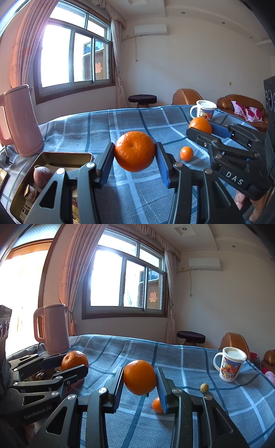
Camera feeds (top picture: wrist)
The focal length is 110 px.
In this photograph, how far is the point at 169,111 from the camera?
455mm

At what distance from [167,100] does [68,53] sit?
2257 mm

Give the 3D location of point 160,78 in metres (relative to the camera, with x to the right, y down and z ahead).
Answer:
(0.612, -0.924, 2.317)

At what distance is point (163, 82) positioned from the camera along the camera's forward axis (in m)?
2.33

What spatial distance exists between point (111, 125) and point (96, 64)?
1877mm

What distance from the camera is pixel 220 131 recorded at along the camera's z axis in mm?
120

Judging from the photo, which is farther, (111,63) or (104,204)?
(111,63)

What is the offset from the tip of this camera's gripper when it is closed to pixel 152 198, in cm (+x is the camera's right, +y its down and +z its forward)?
(3.2, 10.3, 1.0)

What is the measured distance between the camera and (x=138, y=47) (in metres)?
2.17

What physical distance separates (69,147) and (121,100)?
7.294ft

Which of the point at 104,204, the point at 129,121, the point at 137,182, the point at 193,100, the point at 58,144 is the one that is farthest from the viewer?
the point at 193,100

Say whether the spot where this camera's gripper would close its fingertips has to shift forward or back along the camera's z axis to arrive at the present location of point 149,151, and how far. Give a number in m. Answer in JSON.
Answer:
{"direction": "back", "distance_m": 0.027}

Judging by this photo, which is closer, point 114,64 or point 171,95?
point 114,64

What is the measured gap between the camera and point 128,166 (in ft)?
0.32

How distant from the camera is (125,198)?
14.1cm

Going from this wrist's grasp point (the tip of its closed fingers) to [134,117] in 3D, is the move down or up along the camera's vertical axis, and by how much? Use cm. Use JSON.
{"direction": "up", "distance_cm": 3.6}

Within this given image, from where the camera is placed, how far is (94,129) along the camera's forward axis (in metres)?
0.35

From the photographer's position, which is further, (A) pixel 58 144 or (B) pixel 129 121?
(B) pixel 129 121

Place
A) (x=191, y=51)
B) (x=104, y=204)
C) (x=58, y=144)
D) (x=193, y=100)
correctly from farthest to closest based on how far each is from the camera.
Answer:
(x=191, y=51) → (x=193, y=100) → (x=58, y=144) → (x=104, y=204)

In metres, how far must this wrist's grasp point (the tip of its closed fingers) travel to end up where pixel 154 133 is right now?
0.24

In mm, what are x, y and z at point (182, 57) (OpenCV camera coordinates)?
(1135, -1407, 1982)

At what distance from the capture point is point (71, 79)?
3.938ft

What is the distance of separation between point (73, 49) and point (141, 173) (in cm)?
165.6

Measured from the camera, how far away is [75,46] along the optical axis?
44.85 inches

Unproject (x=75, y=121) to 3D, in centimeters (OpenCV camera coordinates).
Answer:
(-23.2, 1.3, 36.8)

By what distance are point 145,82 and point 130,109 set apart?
85.85 inches

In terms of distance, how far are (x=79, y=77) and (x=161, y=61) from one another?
1.82 m
